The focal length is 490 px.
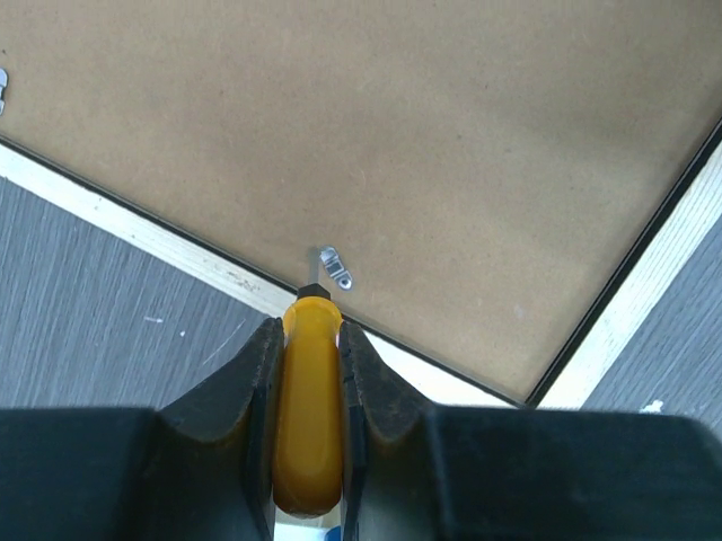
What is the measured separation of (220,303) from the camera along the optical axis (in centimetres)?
24.5

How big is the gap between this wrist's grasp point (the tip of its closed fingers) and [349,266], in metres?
0.078

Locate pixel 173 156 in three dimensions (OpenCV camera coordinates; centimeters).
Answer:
(-8.8, -5.4, 22.2)

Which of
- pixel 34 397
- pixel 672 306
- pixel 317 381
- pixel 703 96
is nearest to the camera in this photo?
pixel 317 381

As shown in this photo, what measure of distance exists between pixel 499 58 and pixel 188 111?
0.133 m

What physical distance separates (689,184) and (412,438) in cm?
20.6

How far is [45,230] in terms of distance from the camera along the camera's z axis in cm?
24.7

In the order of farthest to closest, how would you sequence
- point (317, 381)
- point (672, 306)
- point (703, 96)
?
point (672, 306)
point (703, 96)
point (317, 381)

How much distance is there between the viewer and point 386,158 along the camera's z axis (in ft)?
0.688

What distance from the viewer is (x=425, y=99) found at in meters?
0.202

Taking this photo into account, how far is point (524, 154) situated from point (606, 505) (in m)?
0.189

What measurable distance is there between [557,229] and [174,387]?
0.681ft

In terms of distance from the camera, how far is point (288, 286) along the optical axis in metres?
0.227

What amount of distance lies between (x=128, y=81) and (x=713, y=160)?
0.242 metres

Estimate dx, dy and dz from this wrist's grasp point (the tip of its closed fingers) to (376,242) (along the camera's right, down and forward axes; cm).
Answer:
(2.3, -3.1, 7.1)

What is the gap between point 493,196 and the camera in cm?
20.9

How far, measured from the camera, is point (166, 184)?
22.6 centimetres

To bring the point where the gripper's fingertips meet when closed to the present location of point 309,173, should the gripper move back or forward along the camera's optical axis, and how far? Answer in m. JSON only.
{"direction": "forward", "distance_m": 0.067}

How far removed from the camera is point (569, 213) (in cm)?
20.7

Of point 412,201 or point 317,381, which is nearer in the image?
point 317,381

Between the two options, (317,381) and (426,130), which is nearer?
(317,381)

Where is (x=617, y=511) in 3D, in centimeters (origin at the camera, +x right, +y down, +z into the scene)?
(1.6, 1.5, 3.1)

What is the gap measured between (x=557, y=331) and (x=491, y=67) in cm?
11.4

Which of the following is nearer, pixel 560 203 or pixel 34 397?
pixel 560 203

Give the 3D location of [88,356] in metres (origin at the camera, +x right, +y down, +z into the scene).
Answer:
(-0.155, 0.049, 0.262)

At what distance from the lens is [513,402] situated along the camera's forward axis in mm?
226

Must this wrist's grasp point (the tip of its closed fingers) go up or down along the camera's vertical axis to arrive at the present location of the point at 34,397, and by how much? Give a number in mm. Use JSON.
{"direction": "down", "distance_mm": 58}
